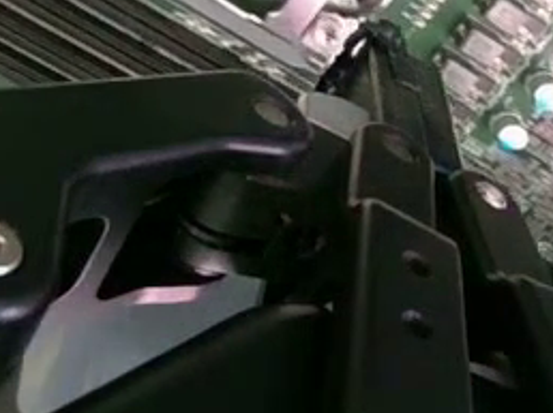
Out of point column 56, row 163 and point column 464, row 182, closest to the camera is point column 56, row 163.
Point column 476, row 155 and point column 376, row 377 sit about 7 inches from each other.
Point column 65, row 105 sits 4 inches from the camera.
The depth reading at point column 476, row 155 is 9 inches.
